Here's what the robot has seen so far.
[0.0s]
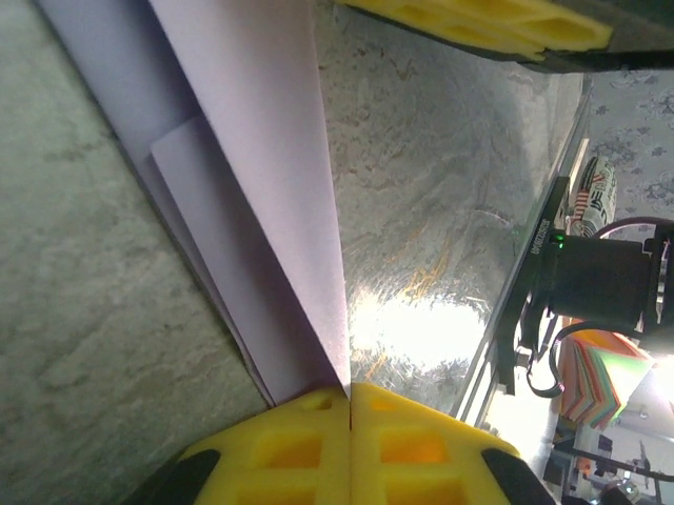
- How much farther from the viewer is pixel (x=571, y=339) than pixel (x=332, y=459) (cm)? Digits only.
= 56.0
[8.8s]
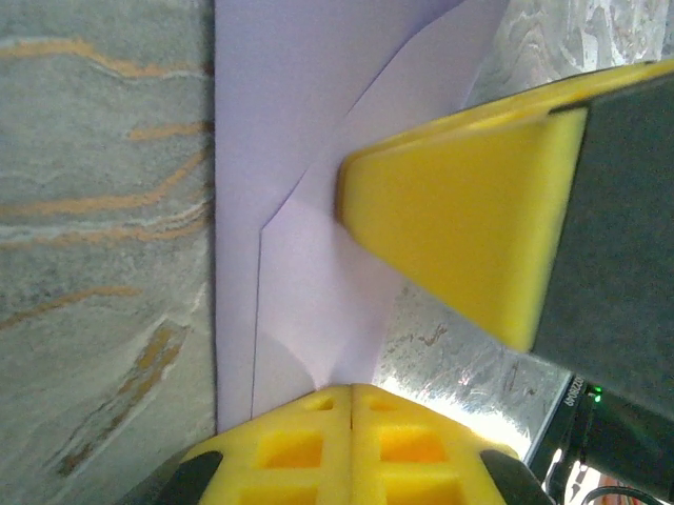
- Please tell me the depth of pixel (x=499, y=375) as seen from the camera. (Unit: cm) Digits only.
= 18.1
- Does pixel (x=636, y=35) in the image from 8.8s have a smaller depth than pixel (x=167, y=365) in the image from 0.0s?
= nope
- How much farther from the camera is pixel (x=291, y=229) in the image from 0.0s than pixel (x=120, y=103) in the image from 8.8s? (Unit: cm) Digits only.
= 2.3
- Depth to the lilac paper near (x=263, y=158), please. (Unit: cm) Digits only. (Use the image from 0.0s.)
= 6.8
